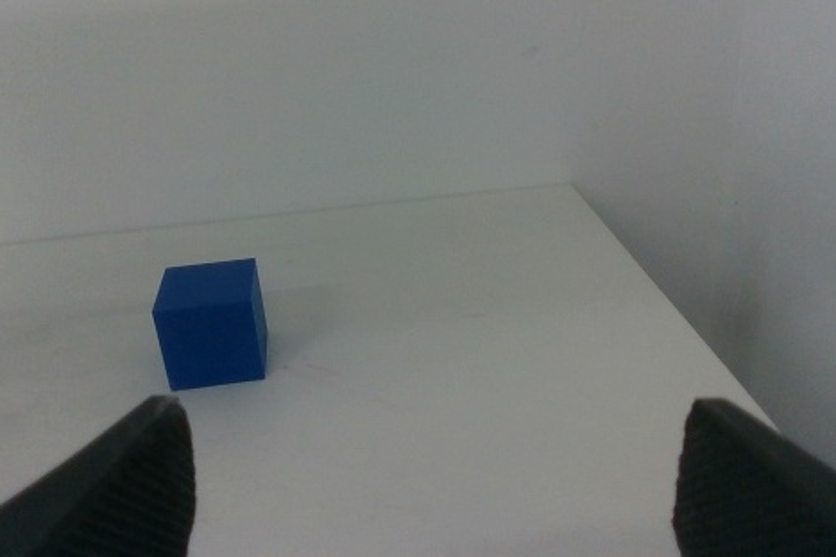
I want to know the distance between the gripper fingertips and the blue cube at (x=212, y=323).
32.9 centimeters
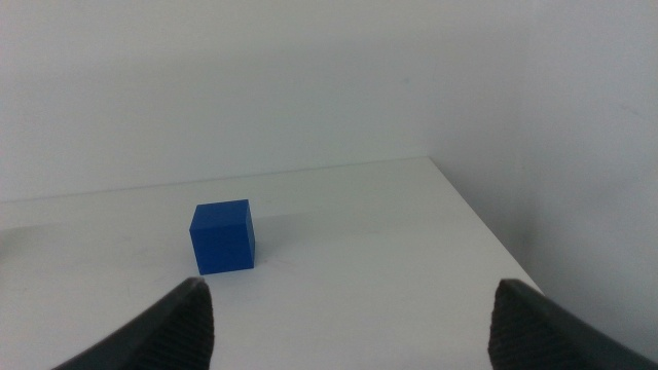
I want to know the distance between the gripper fingertips and the blue cube at (x=222, y=236).
32.9 centimeters
